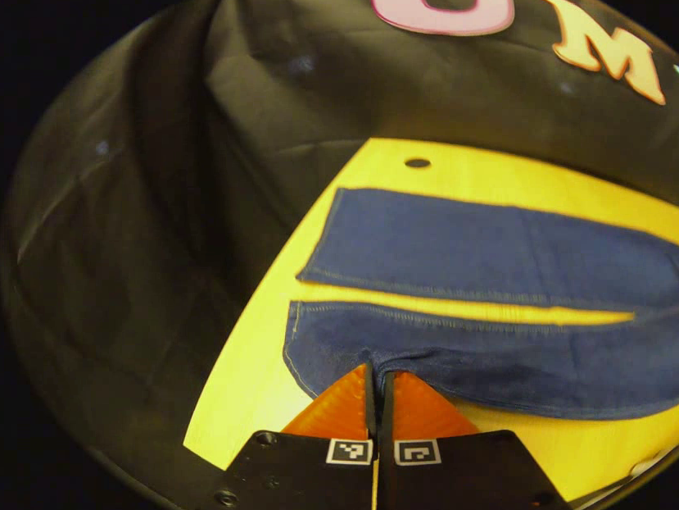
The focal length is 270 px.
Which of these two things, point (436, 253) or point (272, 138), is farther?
point (272, 138)

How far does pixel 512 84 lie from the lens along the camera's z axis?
22.7 cm

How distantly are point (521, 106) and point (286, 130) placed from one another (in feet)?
1.266

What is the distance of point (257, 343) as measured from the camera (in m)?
0.196

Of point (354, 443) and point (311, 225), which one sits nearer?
point (354, 443)

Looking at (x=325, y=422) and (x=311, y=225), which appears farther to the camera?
(x=311, y=225)

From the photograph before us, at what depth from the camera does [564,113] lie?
0.730 ft

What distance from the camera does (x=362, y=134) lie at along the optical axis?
0.401m

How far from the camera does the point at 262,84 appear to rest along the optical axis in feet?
1.135

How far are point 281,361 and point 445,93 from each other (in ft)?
1.364

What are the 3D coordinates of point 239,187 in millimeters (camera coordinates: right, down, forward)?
(-218, -162, 518)

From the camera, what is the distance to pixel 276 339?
19.5 centimetres

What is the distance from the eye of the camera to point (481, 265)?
0.208 m

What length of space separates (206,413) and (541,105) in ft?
1.843

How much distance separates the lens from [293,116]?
390 mm

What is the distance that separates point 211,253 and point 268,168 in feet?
0.882

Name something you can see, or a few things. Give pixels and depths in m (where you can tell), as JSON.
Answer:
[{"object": "yellow wooden table", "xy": [515, 186]}, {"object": "black cloth wall", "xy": [351, 88], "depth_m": 0.324}, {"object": "blue denim jeans", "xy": [499, 252], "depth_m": 0.215}]

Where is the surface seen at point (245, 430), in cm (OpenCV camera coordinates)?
(-7.7, 14.1, 14.2)
